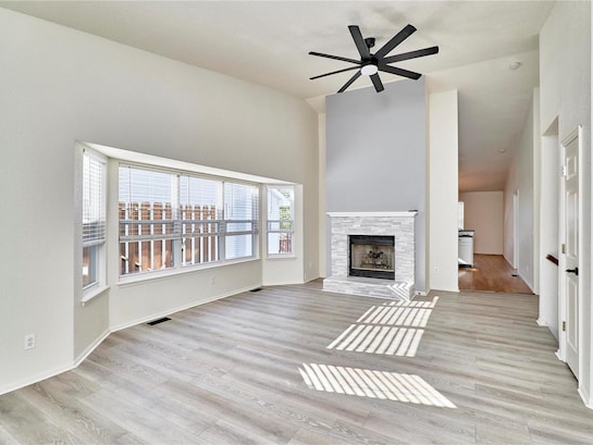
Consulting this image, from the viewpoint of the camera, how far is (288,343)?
3291 millimetres

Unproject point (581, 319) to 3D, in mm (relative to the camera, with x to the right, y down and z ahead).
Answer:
(2208, 750, 2260)

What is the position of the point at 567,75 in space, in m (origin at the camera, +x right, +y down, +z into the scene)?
(2.49, -1.35, 2.69)

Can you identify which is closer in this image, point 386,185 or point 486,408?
point 486,408

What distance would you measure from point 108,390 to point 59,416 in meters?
0.34

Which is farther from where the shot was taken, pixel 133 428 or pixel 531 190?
pixel 531 190

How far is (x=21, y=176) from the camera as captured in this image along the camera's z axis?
8.87 feet

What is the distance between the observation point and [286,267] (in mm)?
6263

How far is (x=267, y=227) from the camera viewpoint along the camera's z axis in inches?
243

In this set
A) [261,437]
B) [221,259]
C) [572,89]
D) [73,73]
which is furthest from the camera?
[221,259]

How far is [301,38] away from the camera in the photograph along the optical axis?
3.85 meters

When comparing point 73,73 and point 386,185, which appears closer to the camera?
point 73,73

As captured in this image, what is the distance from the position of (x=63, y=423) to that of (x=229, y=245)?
3632 millimetres

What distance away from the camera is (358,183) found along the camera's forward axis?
18.8ft

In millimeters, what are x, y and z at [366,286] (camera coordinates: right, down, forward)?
(1211, 1108, 5223)

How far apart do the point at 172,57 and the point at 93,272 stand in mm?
2794

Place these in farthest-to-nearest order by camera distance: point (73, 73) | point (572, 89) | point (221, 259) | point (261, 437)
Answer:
point (221, 259) → point (73, 73) → point (572, 89) → point (261, 437)

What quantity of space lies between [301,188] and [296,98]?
5.77ft

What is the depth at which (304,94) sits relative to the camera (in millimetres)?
5801

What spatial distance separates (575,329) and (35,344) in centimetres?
461

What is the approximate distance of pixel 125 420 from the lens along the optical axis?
2102 millimetres

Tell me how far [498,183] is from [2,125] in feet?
41.1

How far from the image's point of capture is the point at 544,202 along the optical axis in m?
3.67
